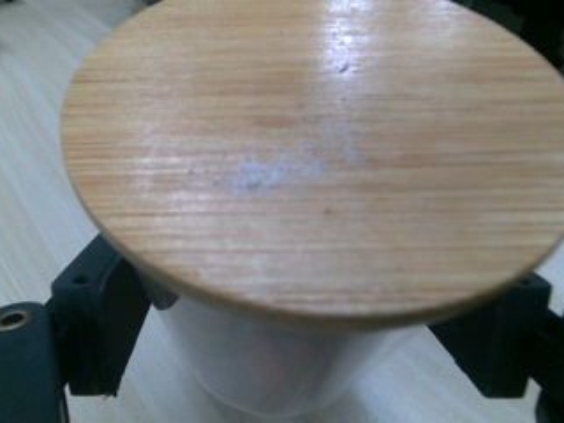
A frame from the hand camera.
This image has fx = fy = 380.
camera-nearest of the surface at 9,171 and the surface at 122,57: The surface at 122,57
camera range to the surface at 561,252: 7 inches
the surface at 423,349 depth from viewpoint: 6 inches
